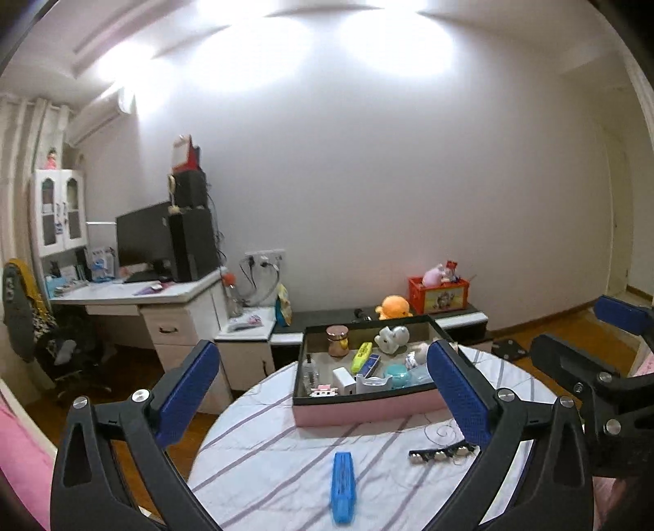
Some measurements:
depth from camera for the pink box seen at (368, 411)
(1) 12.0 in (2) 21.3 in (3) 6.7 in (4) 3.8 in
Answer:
1
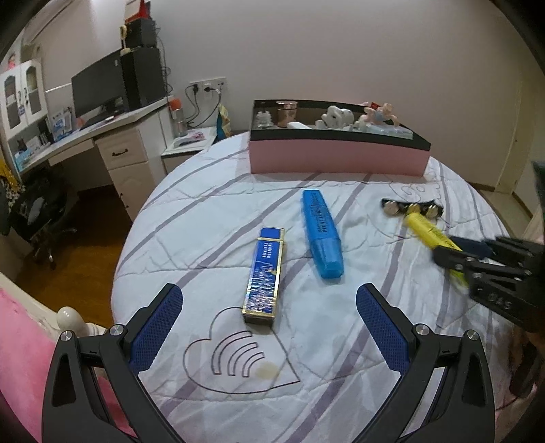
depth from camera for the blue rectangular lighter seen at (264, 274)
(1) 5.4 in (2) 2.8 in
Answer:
1
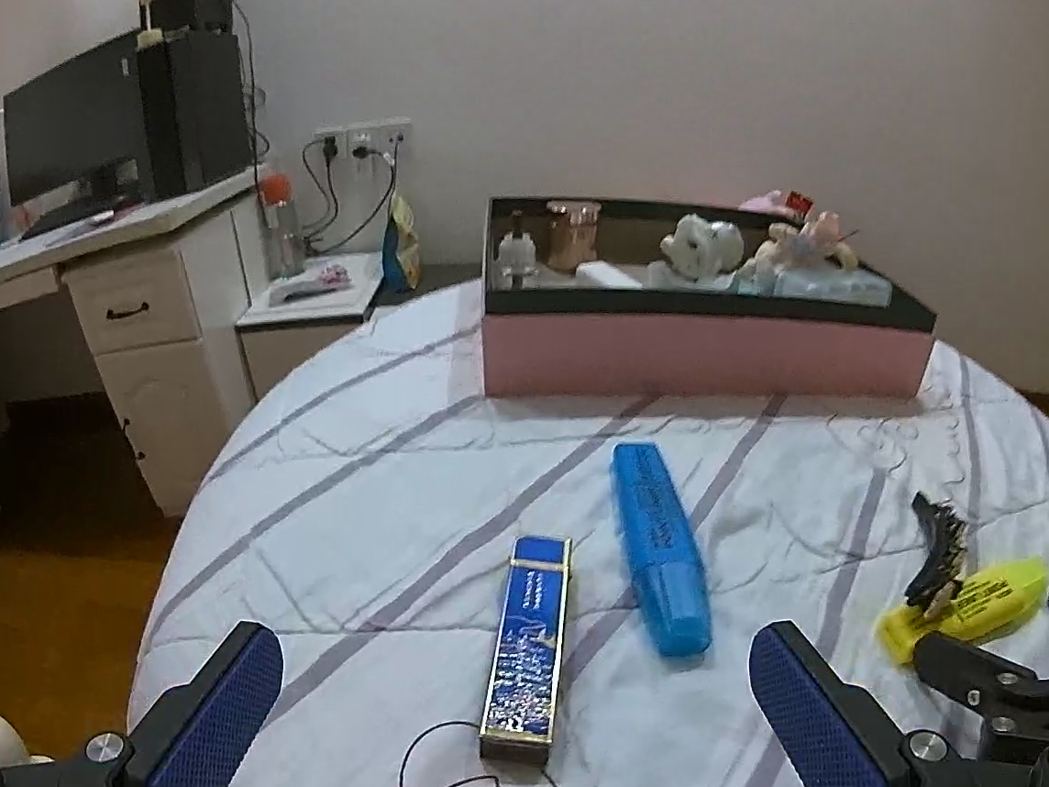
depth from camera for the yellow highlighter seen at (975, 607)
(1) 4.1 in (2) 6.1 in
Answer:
2
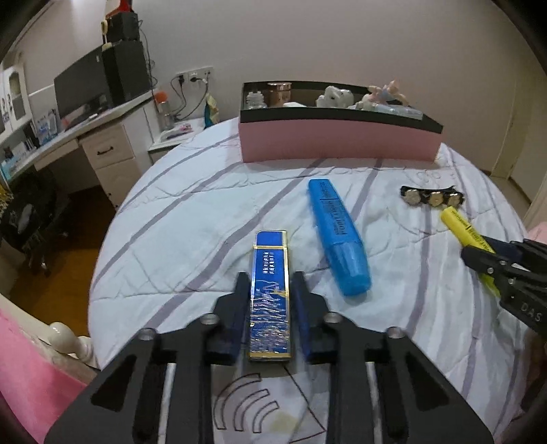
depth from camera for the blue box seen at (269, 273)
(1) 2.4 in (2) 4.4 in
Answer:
2
